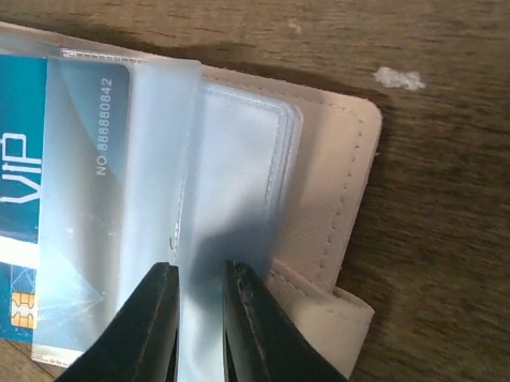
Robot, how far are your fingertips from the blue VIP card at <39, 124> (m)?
0.060

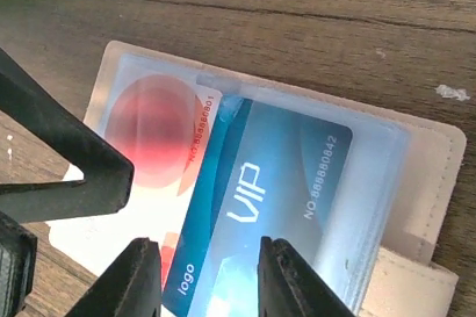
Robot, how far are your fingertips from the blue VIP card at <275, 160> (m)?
0.066

